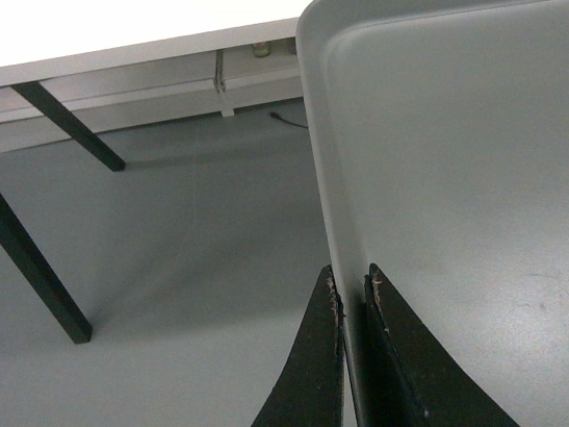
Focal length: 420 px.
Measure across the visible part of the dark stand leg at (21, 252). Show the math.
True span ≈ 4.9 cm
Endpoints: (12, 259), (34, 243)
Span in the image = √((34 - 12)² + (259 - 243)²) = 27 px
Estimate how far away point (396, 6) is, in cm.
16.6
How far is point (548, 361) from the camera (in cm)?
9.3
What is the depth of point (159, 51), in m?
0.39
